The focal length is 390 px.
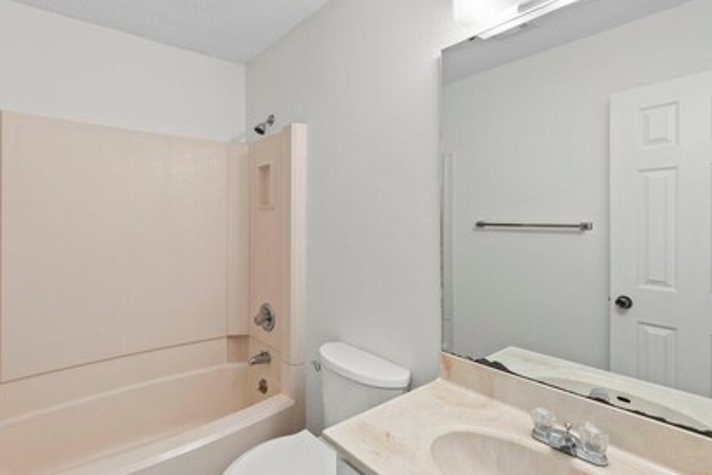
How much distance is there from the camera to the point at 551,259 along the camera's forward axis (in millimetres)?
1180

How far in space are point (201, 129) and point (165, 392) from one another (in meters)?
1.55

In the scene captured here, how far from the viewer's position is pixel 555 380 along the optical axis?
115 centimetres

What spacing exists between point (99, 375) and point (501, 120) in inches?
83.2

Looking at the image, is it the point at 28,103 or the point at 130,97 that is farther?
the point at 130,97

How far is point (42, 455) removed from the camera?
5.18 ft

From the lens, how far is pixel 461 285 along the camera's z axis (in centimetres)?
135

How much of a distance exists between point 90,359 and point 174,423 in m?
0.59

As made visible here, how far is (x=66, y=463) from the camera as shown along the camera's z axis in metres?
1.64

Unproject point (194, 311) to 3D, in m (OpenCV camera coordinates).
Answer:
(-0.98, 0.43, 2.14)

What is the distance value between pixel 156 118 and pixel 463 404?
204cm

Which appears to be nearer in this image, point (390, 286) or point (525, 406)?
point (525, 406)

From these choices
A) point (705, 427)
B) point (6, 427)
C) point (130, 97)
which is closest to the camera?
point (705, 427)

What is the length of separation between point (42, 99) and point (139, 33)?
0.63 metres

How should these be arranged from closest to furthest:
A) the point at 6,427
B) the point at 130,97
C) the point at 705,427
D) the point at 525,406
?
the point at 705,427 → the point at 525,406 → the point at 6,427 → the point at 130,97

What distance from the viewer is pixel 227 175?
2270 millimetres

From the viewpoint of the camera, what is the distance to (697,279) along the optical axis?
98cm

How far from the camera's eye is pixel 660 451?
38.7 inches

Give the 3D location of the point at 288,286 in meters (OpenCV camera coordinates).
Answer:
(-0.38, 0.25, 1.93)

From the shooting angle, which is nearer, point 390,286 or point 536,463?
point 536,463

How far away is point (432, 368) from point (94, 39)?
7.29 feet

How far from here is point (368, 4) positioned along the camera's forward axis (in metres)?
1.58

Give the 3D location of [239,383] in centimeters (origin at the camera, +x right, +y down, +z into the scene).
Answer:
(-74, 88, 227)
